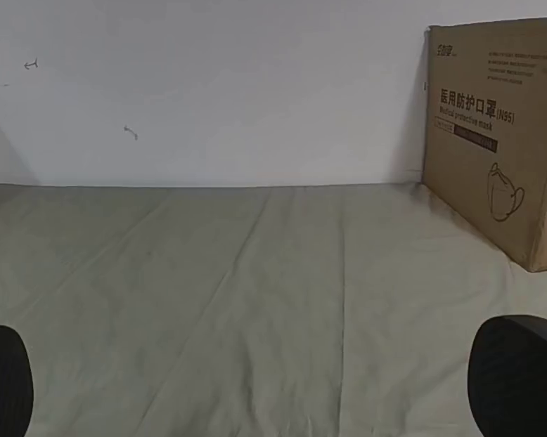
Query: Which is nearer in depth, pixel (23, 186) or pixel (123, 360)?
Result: pixel (123, 360)
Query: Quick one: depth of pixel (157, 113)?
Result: about 1.114 metres
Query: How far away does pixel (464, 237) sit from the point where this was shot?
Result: about 0.865 metres
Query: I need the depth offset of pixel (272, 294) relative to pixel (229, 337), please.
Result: about 0.104 metres
